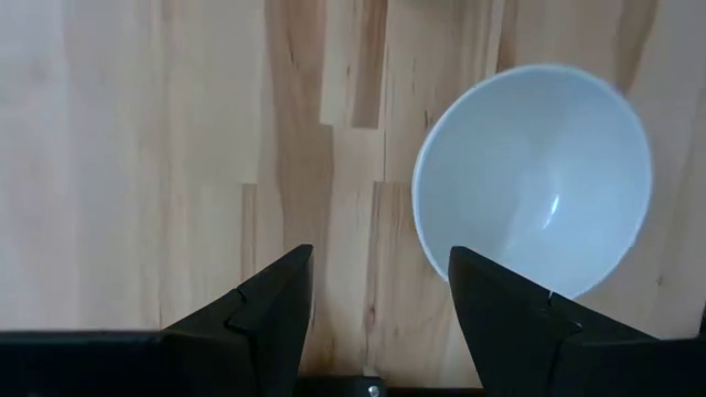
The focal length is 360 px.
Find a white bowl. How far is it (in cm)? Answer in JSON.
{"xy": [533, 176], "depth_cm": 26.0}
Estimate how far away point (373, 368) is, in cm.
30.3
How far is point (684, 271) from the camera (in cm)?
31.6
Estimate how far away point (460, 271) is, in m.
0.096
